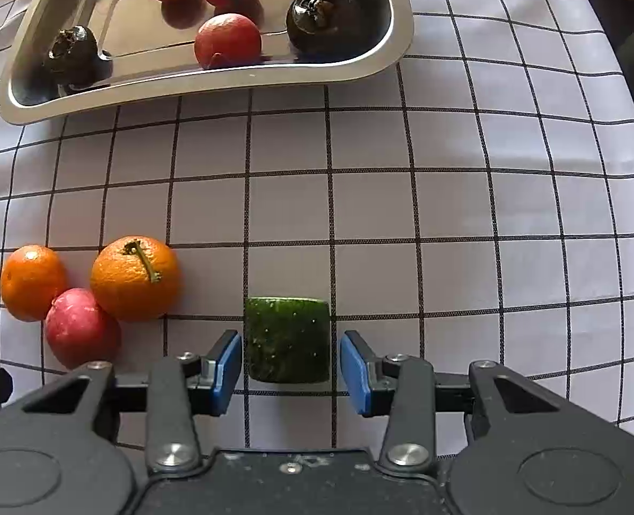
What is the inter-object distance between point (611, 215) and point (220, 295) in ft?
0.723

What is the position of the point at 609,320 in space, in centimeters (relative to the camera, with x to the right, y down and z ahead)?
(16.1, 3.6, 17.6)

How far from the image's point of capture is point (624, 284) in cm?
17.8

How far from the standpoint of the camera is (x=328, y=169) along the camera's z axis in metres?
0.195

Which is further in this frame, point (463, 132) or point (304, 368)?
point (463, 132)

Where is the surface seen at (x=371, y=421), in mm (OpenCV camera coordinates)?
(26, 77, 177)

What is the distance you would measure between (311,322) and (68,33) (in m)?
0.233

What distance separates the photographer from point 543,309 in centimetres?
18.0

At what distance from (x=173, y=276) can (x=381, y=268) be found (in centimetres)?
9.5

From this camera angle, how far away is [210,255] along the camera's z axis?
192 millimetres

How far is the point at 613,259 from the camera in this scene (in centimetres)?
18.1

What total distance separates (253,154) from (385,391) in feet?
0.474

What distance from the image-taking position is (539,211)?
0.614 ft

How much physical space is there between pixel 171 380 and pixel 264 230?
0.388ft

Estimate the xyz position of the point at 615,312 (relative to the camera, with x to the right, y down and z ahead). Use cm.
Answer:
(16.7, 3.2, 17.6)

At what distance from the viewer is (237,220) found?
0.194 metres

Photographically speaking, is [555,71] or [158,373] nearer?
[158,373]

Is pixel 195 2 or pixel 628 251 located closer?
pixel 628 251

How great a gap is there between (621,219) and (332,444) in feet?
0.663

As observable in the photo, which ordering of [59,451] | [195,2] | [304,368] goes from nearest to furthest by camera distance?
[59,451], [304,368], [195,2]

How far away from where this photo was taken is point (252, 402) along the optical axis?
0.180m

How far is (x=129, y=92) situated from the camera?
0.562ft

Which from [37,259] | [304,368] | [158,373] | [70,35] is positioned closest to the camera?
[158,373]
